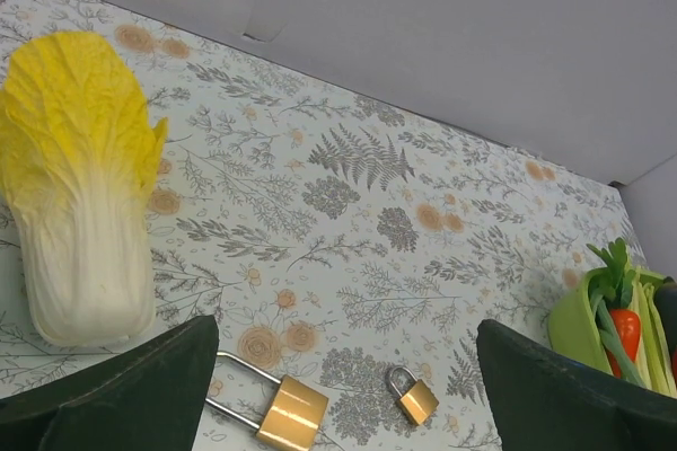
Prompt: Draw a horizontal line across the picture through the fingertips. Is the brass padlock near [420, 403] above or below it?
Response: Below

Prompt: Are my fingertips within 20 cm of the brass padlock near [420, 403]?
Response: No

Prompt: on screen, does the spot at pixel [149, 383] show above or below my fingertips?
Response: Below

